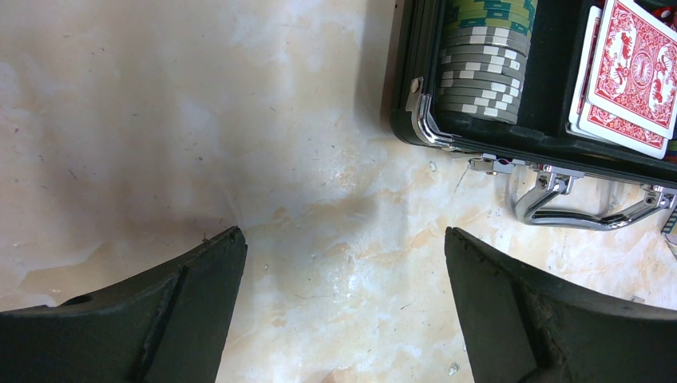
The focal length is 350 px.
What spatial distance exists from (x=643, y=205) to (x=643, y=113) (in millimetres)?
65

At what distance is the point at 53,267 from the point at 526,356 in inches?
6.39

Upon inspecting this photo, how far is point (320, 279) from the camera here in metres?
0.173

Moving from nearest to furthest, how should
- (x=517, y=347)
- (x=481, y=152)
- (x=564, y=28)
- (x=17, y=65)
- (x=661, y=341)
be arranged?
(x=661, y=341), (x=517, y=347), (x=17, y=65), (x=481, y=152), (x=564, y=28)

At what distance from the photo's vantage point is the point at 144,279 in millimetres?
89

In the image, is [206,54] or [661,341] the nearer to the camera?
[661,341]

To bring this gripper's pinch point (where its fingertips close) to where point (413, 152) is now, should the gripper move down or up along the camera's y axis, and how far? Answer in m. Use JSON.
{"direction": "up", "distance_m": 0.040}

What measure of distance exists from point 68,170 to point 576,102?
9.46 inches

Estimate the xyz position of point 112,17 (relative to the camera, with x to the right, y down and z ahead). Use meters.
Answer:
(-0.086, -0.065, 0.127)

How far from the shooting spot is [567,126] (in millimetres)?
187

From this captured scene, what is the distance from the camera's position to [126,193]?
0.447ft

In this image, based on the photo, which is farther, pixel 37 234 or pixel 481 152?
pixel 481 152

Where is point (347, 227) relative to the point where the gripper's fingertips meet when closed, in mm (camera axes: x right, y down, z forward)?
(2, -1, 26)

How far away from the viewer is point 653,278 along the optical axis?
0.288 meters

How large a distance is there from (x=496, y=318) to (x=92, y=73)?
16.2cm

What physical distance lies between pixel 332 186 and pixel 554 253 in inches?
6.77

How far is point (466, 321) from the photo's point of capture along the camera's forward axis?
122 mm

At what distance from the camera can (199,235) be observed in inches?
5.84

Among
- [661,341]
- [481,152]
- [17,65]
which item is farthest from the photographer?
[481,152]

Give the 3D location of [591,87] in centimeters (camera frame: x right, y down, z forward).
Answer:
(13.5, -5.7, 18.6)

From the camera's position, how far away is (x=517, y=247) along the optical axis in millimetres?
223

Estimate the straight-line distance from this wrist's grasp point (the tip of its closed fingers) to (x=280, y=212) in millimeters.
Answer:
33

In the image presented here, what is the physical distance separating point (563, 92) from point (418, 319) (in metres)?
0.149

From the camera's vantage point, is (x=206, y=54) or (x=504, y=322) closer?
(x=504, y=322)

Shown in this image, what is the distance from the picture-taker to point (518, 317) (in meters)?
0.086

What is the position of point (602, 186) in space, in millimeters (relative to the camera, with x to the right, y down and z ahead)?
(188, -4, 248)

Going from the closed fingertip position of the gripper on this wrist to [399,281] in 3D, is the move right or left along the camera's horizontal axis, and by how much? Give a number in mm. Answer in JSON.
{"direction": "right", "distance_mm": 31}
